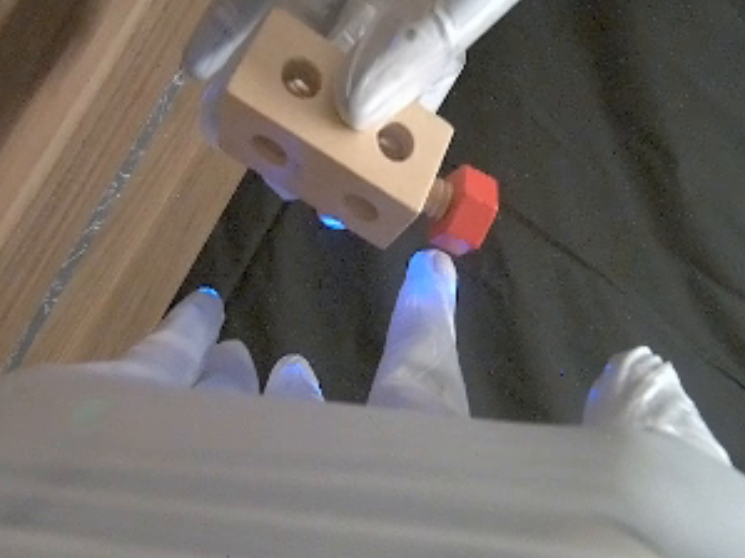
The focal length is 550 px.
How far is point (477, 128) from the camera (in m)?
0.674
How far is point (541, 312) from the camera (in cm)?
67.1
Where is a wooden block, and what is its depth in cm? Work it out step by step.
Position in the image: (360, 173)
Edges: (237, 70), (426, 195)
Span in pixels = √((426 - 237)² + (195 - 70)²) = 227 px
Actual span ≈ 6.6 cm
Distance from the camera = focal length × actual span / span in pixels = 550 × 6.6 / 227 = 16.0 cm
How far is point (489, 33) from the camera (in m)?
0.683
